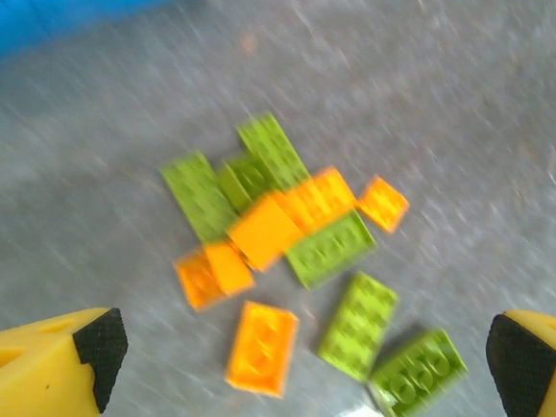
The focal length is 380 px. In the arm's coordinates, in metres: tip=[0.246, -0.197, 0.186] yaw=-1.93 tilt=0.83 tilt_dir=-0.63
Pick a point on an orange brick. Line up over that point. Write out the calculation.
Orange brick: pixel (261, 356)
Where the gripper would land: (240, 324)
Gap right in the image ≈ 0.013 m
Gap up in the image ≈ -0.018 m
Image right, in the arm's axes = (cos(yaw), sin(yaw)) = (cos(-1.93), sin(-1.93)) = (-0.352, -0.936)
Image up, in the arm's axes = (-sin(yaw), cos(yaw)) = (0.936, -0.352)
Move = gap right × image right + gap up × image up = 0.013 × (-0.352, -0.936) + (-0.018) × (0.936, -0.352) = (-0.021, -0.006) m
Target = tip + move = (0.246, -0.197) + (-0.021, -0.006) = (0.225, -0.203) m
Length of the move = √((-0.021)² + (-0.006)²) = 0.022 m
Already lined up (within 0.02 m)? 0.022 ≥ 0.02, so no
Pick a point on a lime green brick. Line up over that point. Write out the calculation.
Lime green brick: pixel (327, 253)
Where the gripper would land: (240, 324)
Gap right in the image ≈ 0.062 m
Gap up in the image ≈ 0.049 m
Image right, in the arm's axes = (cos(yaw), sin(yaw)) = (cos(-1.93), sin(-1.93)) = (-0.352, -0.936)
Image up, in the arm's axes = (-sin(yaw), cos(yaw)) = (0.936, -0.352)
Move = gap right × image right + gap up × image up = 0.062 × (-0.352, -0.936) + 0.049 × (0.936, -0.352) = (0.024, -0.075) m
Target = tip + move = (0.246, -0.197) + (0.024, -0.075) = (0.270, -0.272) m
Length of the move = √(0.024² + (-0.075)²) = 0.079 m
Already lined up (within 0.02 m)? 0.079 ≥ 0.02, so no
